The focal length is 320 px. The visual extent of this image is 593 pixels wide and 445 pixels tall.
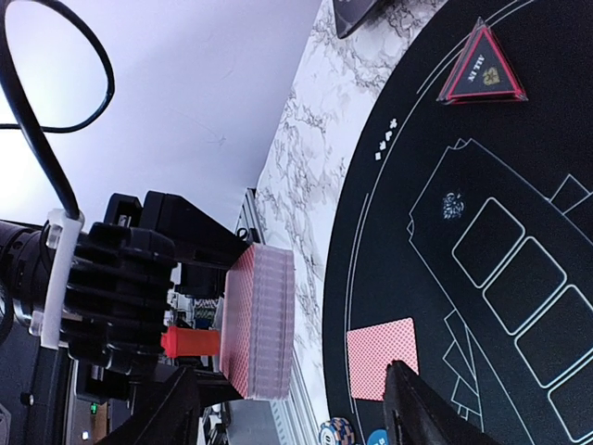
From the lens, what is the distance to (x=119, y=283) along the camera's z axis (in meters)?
0.06

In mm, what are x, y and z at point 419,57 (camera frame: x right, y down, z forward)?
(108, -134, 226)

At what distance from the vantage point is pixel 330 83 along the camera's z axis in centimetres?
38.0

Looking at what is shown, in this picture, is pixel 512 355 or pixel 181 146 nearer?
pixel 512 355

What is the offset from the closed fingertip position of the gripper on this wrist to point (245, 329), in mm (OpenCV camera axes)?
(-19, -8, 29)

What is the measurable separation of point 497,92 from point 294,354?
0.36m

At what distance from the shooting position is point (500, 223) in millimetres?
154

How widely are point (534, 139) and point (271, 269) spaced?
0.506ft

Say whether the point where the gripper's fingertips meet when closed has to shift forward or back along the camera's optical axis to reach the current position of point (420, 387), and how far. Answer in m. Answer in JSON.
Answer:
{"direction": "back", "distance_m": 0.020}

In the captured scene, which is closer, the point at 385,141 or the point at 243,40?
the point at 385,141

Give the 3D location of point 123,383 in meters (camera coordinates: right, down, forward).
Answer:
(-0.078, 0.077, 0.123)

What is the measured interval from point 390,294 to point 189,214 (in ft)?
0.55

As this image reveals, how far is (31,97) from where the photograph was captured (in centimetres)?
45.2

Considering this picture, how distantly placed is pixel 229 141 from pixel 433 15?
1.562ft

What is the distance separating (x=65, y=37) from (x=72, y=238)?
57.6 centimetres

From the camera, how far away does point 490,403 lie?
136mm

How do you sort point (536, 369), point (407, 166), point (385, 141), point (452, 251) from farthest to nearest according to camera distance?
point (385, 141) → point (407, 166) → point (452, 251) → point (536, 369)

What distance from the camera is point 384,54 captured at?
276 millimetres

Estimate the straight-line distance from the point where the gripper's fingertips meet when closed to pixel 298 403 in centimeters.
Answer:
31.5

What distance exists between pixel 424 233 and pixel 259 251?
13.7 centimetres

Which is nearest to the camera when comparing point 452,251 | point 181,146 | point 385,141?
point 452,251

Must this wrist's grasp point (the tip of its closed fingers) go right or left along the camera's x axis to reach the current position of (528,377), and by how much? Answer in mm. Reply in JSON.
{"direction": "right", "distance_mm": 123}

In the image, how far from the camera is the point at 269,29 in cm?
48.8

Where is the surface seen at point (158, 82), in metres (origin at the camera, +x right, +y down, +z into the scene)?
(-0.236, -0.250, 0.511)

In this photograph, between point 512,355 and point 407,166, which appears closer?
point 512,355

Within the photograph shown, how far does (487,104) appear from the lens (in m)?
0.17

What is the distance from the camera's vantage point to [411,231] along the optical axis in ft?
0.73
